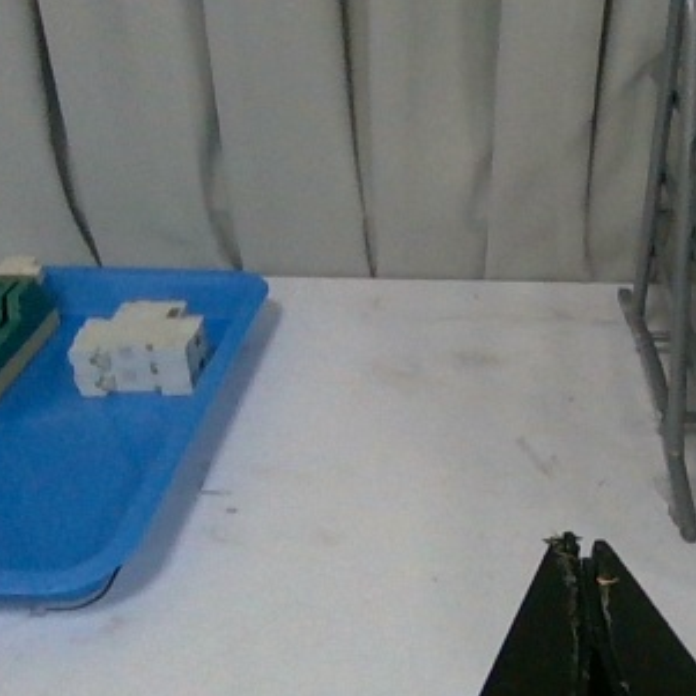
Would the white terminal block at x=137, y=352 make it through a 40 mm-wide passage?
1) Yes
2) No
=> 2) No
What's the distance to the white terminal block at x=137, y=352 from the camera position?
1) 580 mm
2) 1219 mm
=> 1) 580 mm
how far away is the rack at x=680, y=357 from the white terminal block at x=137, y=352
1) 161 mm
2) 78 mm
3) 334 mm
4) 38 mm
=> 3) 334 mm
